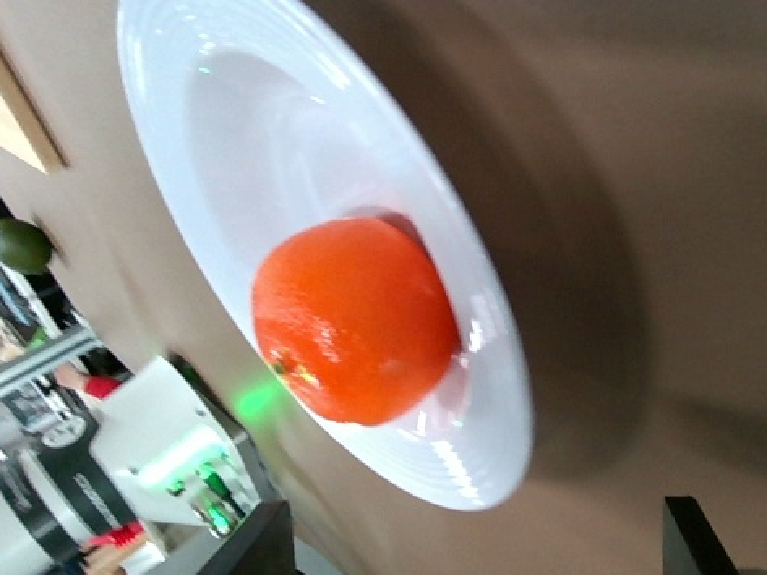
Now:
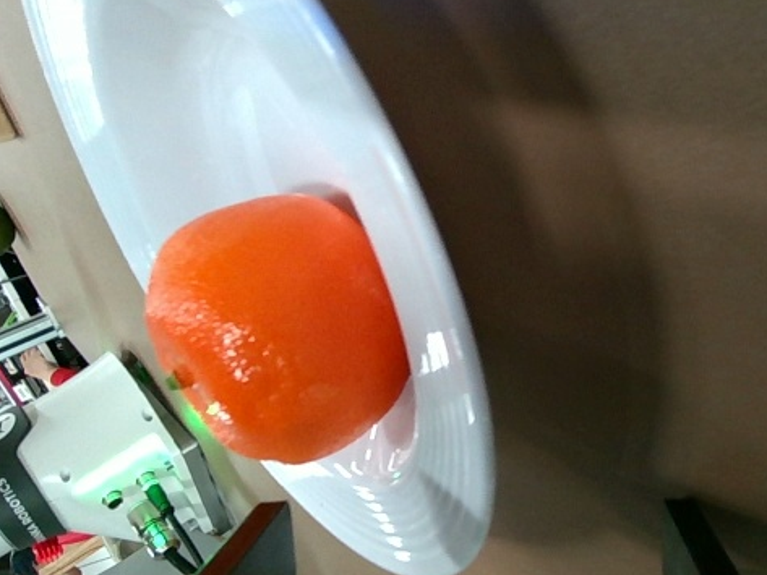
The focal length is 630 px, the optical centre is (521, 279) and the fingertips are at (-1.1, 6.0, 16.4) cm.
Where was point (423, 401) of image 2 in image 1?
[473, 369]
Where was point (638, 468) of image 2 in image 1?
[638, 389]
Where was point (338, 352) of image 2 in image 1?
[405, 337]
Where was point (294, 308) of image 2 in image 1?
[371, 306]
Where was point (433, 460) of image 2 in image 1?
[483, 414]
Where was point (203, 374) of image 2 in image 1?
[306, 360]
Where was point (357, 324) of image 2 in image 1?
[418, 315]
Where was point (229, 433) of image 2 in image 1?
[325, 403]
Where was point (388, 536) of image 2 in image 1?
[444, 480]
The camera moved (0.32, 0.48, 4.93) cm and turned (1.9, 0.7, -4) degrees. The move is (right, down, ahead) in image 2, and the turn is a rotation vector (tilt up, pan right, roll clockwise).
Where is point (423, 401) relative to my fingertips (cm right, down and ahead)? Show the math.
Same point in image 1: (473, 369)
Lens distortion: small
With the camera's turn undone = (473, 369) rotated by (-1.9, -0.7, 4) degrees = (458, 387)
Shift in x = 458 - 423 = 35 px
Pixels from centre = 458 - 521 = -63 px
Depth = (focal length * move right - pixels from centre * move ahead) / shift = (630 * 0.32 - (-63) * 4.93) / 35 = (201.6 - (-310.59)) / 35 = 512.19 / 35 = 14.6 cm
Right of the camera = (x - centre x) * depth / focal length = (423 - 521) * 14.6 / 630 = -2.3 cm
Down from the camera = (y - centre y) * depth / focal length = (401 - 279) * 14.6 / 630 = 2.8 cm
Offset = (right, down, depth) - fingertips = (-2.3, 2.8, 14.6) - (-1.1, 6.0, 16.4) = (-1.2, -3.2, -1.8) cm
Between the fingers? no
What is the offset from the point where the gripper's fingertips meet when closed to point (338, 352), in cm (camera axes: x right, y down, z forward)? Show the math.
Same point in image 1: (405, 337)
Lens distortion: small
With the camera's turn undone = (405, 337) rotated by (-1.9, -0.7, 4) degrees = (392, 350)
Shift in x = 392 - 338 = 54 px
Pixels from centre = 392 - 521 = -129 px
Depth = (focal length * move right - pixels from centre * move ahead) / shift = (630 * 0.32 - (-129) * 4.93) / 54 = (201.6 - (-635.97)) / 54 = 837.57 / 54 = 15.5 cm
Right of the camera = (x - centre x) * depth / focal length = (338 - 521) * 15.5 / 630 = -4.5 cm
Down from the camera = (y - centre y) * depth / focal length = (352 - 279) * 15.5 / 630 = 1.8 cm
Offset = (right, down, depth) - fingertips = (-4.5, 1.8, 15.5) - (-1.1, 6.0, 16.4) = (-3.4, -4.2, -0.9) cm
Between the fingers? no
